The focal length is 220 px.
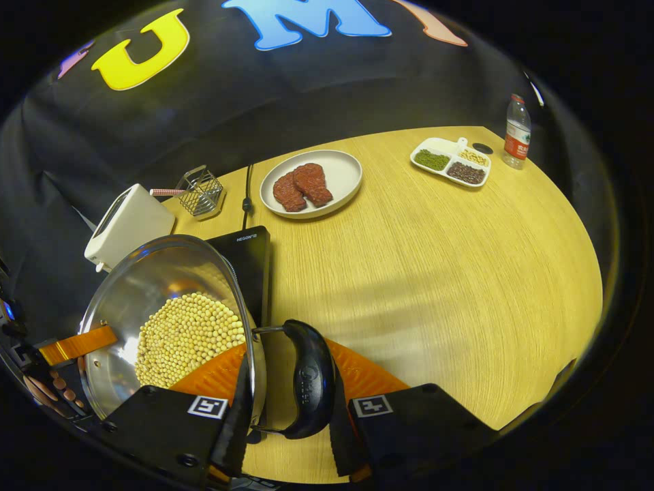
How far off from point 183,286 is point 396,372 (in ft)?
0.85

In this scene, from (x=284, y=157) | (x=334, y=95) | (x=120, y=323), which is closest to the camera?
(x=120, y=323)

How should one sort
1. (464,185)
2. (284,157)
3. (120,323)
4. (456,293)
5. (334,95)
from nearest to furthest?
(120,323)
(456,293)
(464,185)
(334,95)
(284,157)

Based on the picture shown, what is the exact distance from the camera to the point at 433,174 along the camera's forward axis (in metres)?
0.38

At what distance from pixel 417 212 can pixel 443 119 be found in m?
0.45

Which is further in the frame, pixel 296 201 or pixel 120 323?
pixel 296 201

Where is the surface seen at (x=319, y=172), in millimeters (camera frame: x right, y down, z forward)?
(-12, -173, 432)

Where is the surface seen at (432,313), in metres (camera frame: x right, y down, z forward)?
(0.135, 0.093, 0.239)

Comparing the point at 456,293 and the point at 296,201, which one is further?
the point at 296,201

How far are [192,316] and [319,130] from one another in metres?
0.56

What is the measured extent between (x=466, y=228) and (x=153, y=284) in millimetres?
433

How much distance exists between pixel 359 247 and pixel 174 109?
60.5 centimetres

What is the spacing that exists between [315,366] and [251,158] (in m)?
0.62

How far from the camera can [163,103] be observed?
332 millimetres

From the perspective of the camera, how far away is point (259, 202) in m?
0.44

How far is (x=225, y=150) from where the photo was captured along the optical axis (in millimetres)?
520

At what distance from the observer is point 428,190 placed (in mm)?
360

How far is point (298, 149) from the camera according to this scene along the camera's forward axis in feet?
1.82

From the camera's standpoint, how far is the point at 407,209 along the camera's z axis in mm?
346

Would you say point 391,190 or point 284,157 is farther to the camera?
point 284,157

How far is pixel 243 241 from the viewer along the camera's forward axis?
308mm

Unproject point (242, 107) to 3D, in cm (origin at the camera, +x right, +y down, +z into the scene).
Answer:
(-19.3, -40.6, 42.3)

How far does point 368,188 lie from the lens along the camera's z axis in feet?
1.31
